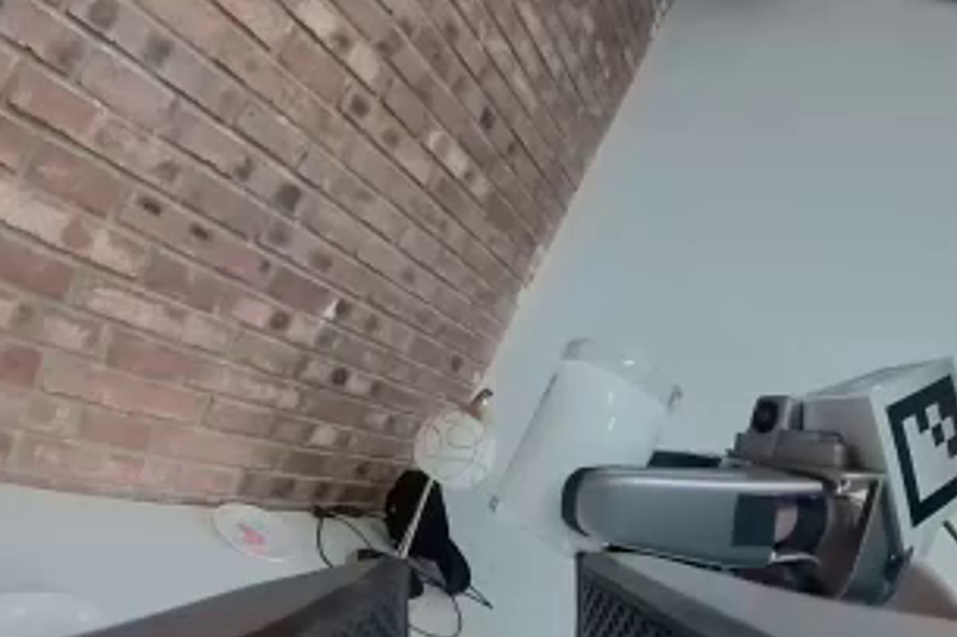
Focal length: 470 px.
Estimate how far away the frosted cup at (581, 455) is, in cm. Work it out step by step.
Real size ≈ 7.9 cm
Edges: (541, 538), (632, 355)
Apparent size = √((632 - 541)² + (538 - 355)²) = 204 px
Distance = focal length · real size / apparent size = 470 · 7.9 / 204 = 18.2 cm
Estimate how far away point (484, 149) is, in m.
0.939
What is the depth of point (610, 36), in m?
1.144
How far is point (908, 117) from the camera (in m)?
0.927
